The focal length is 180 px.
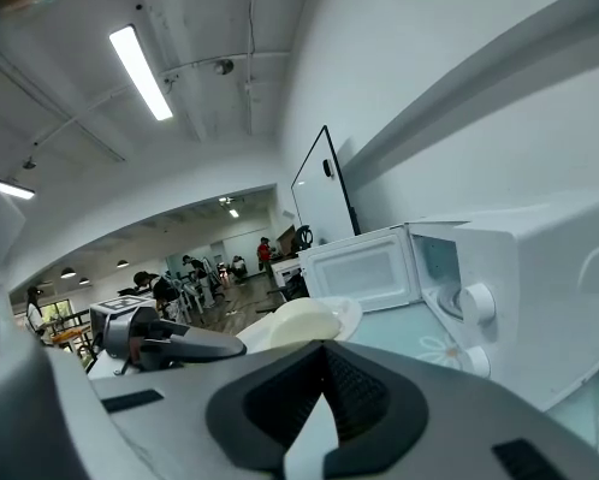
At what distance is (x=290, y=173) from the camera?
2.656 m

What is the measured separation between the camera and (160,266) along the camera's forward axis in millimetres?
4176

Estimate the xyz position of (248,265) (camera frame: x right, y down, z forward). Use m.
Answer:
(-1.302, 0.634, 4.576)

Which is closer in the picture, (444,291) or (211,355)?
(211,355)

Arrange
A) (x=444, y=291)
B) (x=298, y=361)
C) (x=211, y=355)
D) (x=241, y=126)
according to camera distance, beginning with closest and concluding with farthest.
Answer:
(x=298, y=361)
(x=211, y=355)
(x=444, y=291)
(x=241, y=126)

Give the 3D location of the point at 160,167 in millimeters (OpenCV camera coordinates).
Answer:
(-2348, -1206, 2631)

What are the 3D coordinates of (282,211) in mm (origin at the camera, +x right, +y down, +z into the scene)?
(-313, -513, 3238)

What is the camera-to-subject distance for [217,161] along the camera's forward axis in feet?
9.306

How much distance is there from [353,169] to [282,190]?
1829 mm

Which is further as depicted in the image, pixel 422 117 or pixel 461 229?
pixel 422 117

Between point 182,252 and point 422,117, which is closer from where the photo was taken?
point 422,117

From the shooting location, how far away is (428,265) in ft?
1.477

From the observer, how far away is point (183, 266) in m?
4.324

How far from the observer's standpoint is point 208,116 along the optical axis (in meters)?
2.436

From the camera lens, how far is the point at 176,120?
2.317m

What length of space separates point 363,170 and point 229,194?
90.18 inches

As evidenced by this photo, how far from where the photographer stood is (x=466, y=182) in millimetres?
584

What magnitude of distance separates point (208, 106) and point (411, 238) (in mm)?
3115

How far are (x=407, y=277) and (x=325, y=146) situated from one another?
100.1 centimetres

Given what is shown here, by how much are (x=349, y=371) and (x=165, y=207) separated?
340.3 cm

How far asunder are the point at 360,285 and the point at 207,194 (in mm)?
2914

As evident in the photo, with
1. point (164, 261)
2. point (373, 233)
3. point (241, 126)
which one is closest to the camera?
point (373, 233)

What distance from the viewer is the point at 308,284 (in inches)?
24.10
